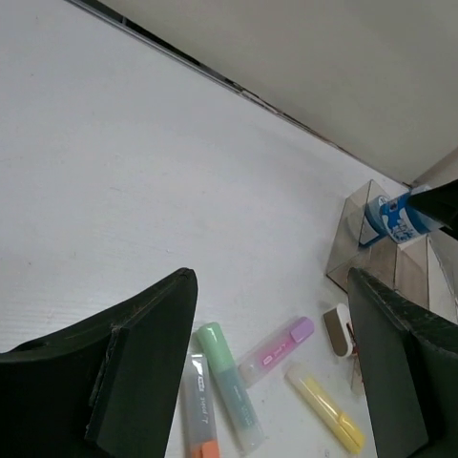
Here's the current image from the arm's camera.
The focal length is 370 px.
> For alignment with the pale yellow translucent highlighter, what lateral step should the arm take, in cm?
6.6 cm to the right
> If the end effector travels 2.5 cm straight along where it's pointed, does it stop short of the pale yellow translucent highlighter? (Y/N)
N
